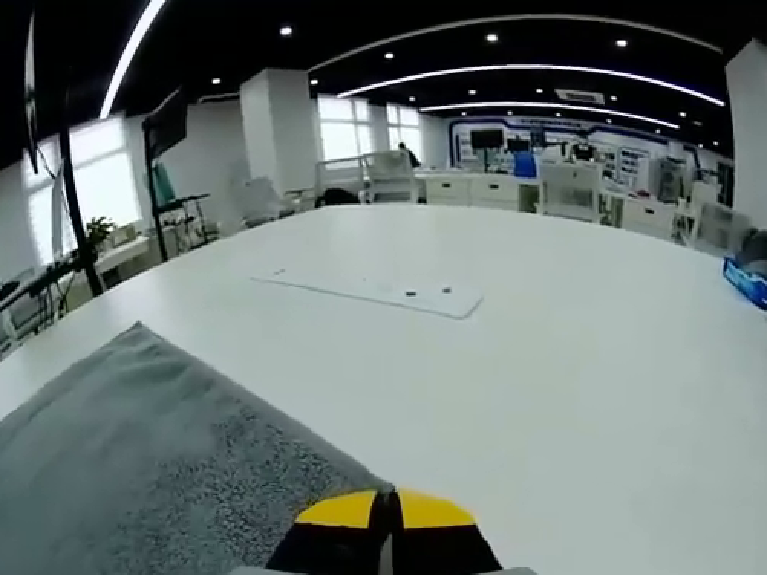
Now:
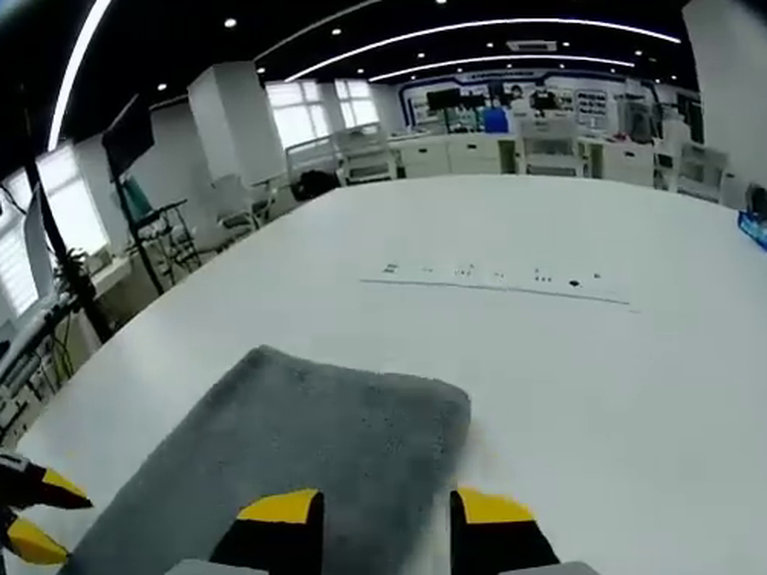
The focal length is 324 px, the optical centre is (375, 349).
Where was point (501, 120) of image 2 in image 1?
[530, 164]
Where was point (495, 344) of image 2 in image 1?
[281, 334]
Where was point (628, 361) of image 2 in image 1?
[389, 368]
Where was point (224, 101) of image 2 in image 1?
[272, 106]
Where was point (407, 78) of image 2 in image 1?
[458, 113]
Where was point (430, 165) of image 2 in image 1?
[451, 200]
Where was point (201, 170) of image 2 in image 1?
[240, 168]
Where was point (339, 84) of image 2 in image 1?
[390, 109]
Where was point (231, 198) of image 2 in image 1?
[258, 200]
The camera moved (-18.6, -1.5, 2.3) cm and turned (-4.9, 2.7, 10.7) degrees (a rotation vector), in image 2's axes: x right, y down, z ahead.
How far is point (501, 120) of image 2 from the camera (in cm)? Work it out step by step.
In image 1: (530, 164)
Lens distortion: too large to triangulate
Depth by eye ~ 224.3 cm
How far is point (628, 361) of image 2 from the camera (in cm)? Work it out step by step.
In image 1: (389, 368)
Lens distortion: too large to triangulate
Depth by eye ~ 18.5 cm
